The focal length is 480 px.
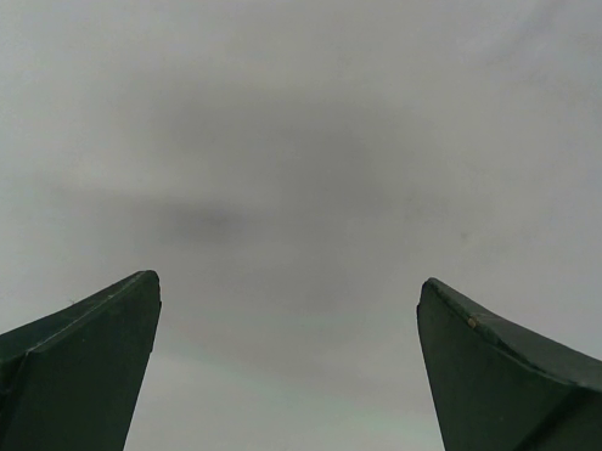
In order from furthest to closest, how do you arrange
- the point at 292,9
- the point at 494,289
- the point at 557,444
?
the point at 494,289
the point at 292,9
the point at 557,444

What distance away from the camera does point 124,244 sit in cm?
22.3

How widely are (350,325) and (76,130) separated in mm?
163

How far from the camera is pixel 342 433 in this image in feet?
0.894

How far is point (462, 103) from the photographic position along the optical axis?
0.761ft

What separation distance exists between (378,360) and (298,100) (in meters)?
0.146

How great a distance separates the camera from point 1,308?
221 mm

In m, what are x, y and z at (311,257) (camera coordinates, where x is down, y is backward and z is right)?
(0.016, -0.240, 0.005)

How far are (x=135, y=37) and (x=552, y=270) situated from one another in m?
0.244

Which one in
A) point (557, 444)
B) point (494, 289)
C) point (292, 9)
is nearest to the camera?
point (557, 444)

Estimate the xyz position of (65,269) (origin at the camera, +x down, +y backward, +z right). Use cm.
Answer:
(2.0, -22.1, -11.0)

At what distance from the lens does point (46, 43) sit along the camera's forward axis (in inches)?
7.72

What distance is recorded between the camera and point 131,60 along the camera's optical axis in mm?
203

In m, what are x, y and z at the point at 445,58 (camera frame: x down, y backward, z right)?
(-0.078, -0.225, 0.068)

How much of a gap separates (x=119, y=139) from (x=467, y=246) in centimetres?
18.0

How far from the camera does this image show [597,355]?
0.289m

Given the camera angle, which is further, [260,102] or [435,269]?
[435,269]

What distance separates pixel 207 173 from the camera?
221 mm

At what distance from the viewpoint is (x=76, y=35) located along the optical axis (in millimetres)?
197

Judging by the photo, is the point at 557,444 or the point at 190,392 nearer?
the point at 557,444

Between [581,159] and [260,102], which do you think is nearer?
[260,102]

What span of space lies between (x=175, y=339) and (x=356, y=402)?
0.108 metres

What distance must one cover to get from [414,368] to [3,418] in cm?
23.0
